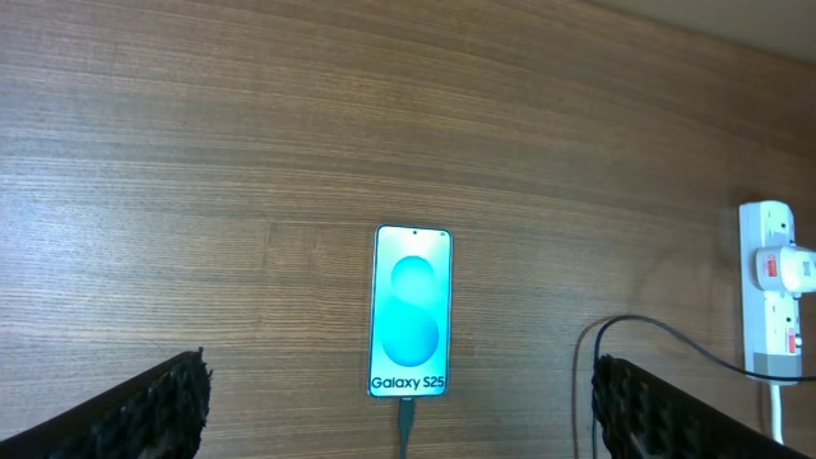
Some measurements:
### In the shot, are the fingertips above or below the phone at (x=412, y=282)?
below

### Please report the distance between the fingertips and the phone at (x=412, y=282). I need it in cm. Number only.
26.9

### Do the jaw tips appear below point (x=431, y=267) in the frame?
yes

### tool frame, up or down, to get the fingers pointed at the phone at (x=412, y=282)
down

